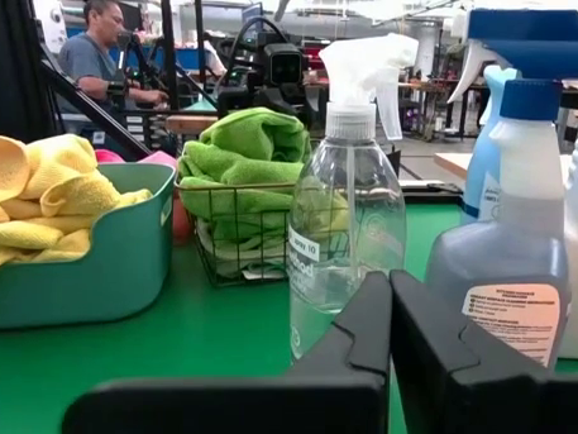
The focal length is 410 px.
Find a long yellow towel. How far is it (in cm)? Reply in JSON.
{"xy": [29, 194], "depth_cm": 36.4}
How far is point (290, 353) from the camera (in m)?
0.366
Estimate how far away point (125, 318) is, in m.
0.405
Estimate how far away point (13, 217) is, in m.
0.362
